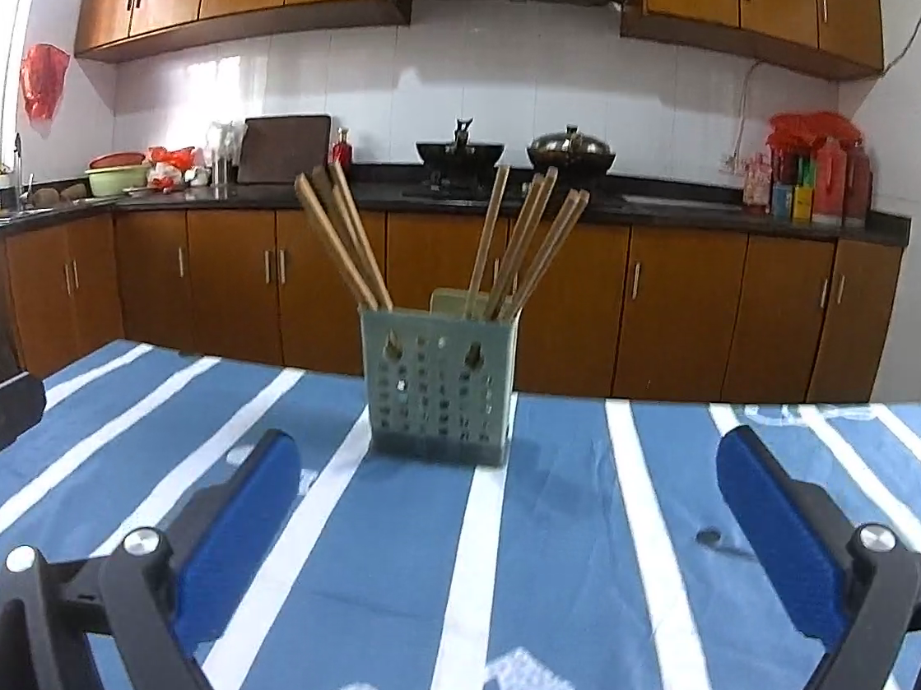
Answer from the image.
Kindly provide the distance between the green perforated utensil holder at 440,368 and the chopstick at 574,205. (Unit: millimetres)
177 mm
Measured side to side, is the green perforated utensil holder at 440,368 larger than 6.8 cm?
yes
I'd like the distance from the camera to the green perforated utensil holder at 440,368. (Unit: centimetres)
41.7 cm
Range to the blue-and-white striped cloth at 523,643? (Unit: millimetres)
250 mm
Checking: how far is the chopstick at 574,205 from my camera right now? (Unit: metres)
0.339 m
